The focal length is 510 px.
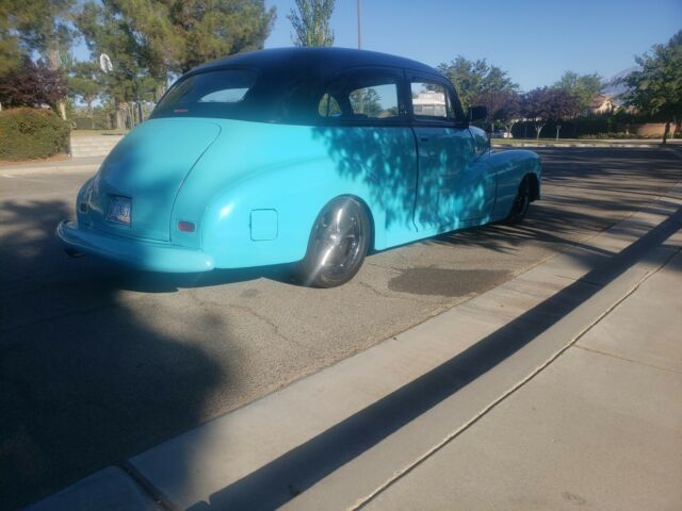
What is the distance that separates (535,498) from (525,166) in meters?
4.89

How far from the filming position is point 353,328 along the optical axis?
10.9ft

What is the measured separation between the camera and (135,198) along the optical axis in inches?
131

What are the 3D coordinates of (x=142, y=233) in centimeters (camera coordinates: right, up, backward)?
(-129, 14, -328)

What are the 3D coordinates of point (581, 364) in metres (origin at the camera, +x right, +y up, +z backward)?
(1.31, -0.59, -2.75)

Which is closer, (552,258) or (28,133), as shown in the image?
(552,258)

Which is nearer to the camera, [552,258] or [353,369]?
[353,369]

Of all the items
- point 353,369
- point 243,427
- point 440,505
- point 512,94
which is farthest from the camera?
point 512,94

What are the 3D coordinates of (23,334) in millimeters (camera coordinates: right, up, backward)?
(-1988, -498, -3168)

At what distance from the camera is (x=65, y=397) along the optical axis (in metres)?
2.46

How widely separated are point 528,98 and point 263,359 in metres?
55.8

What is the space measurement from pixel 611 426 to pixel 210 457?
174 cm

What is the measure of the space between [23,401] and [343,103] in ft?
9.76

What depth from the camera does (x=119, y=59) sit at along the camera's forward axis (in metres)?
28.8

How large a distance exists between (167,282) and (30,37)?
24880 millimetres

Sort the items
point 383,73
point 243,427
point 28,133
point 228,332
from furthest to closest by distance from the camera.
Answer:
point 28,133 > point 383,73 > point 228,332 > point 243,427

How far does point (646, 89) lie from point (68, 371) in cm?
3574

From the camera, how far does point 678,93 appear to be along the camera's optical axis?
1129 inches

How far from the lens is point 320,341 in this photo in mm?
3129

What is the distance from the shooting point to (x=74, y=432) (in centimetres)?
220

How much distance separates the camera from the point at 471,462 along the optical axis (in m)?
1.99

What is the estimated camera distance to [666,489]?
186 centimetres

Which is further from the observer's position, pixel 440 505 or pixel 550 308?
pixel 550 308
